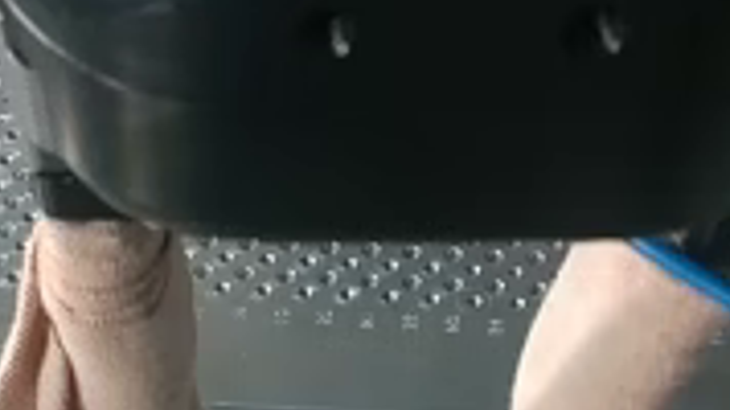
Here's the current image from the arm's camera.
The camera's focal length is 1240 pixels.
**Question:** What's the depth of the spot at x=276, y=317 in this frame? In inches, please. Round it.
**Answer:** 23 inches.

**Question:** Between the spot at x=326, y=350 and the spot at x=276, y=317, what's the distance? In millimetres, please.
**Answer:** ~30 millimetres

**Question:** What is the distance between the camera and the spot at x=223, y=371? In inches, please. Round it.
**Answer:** It's 22 inches away.

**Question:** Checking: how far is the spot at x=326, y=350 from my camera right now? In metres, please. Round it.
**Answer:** Its depth is about 0.56 metres.

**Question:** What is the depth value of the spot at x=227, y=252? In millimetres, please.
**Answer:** Its depth is about 606 millimetres.

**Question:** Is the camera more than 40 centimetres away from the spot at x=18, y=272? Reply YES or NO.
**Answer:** YES

